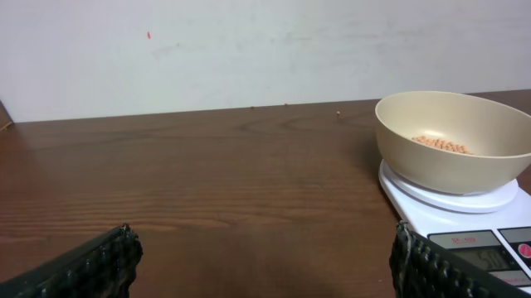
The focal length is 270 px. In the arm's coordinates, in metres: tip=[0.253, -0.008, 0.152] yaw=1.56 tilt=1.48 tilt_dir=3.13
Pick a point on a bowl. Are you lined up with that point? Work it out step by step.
Bowl: at (463, 119)
Spot straight below the gripper: below the image
Error right in the image ≈ 0.259 m
Error up in the image ≈ 0.264 m
Image right, in the arm's axes = (cos(yaw), sin(yaw)) = (cos(1.56), sin(1.56)) = (0.011, 1.000)
Image up, in the arm's axes = (-sin(yaw), cos(yaw)) = (-1.000, 0.011)
Move = error right · image right + error up · image up = 0.259 · (0.011, 1.000) + 0.264 · (-1.000, 0.011) = (-0.261, 0.262) m
New position = tip + move = (0.253, -0.008) + (-0.261, 0.262) = (-0.008, 0.254) m
Distance to move = √((-0.261)² + 0.262²) = 0.370 m
Lined up (within 0.02 m)? 0.370 ≥ 0.02, so no
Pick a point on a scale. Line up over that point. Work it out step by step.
Scale: at (476, 223)
Spot straight below the gripper: below the image
Error right in the image ≈ 0.210 m
Error up in the image ≈ 0.132 m
Image right, in the arm's axes = (cos(yaw), sin(yaw)) = (cos(1.56), sin(1.56)) = (0.011, 1.000)
Image up, in the arm's axes = (-sin(yaw), cos(yaw)) = (-1.000, 0.011)
Move = error right · image right + error up · image up = 0.210 · (0.011, 1.000) + 0.132 · (-1.000, 0.011) = (-0.130, 0.211) m
New position = tip + move = (0.253, -0.008) + (-0.130, 0.211) = (0.123, 0.203) m
Distance to move = √((-0.130)² + 0.211²) = 0.248 m
Lined up already (within 0.02 m)? 0.248 ≥ 0.02, so no
